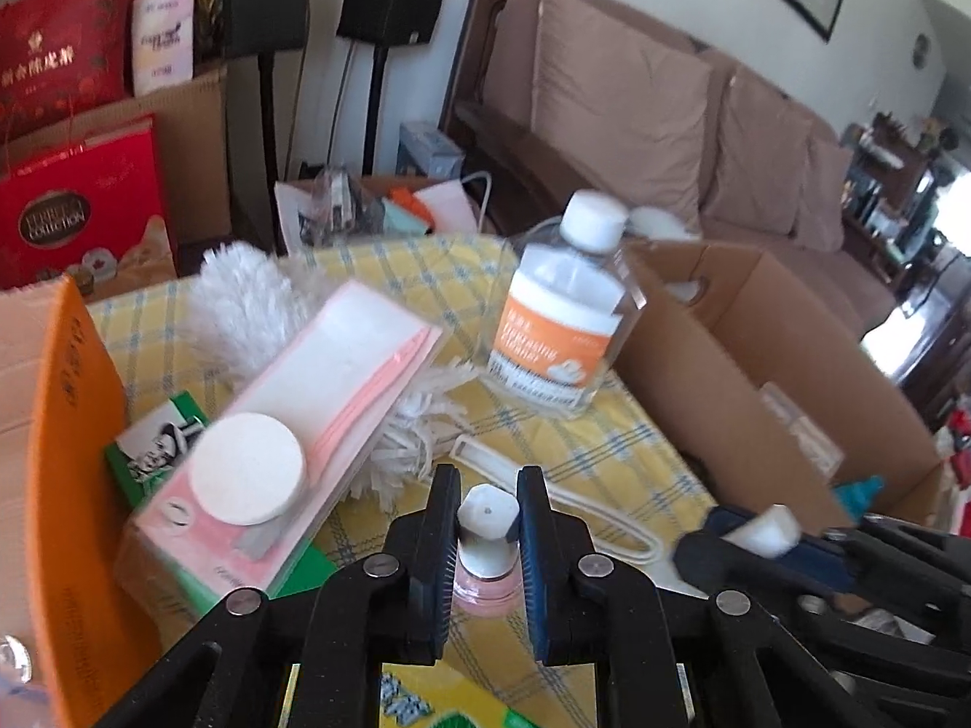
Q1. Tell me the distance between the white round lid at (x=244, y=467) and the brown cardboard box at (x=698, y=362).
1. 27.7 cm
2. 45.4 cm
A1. 1

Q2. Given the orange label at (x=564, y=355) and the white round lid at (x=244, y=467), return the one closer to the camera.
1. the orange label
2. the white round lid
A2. 2

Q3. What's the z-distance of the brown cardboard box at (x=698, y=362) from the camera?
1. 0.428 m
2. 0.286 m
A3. 2

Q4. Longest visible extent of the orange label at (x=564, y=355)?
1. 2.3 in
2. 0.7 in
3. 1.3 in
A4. 1

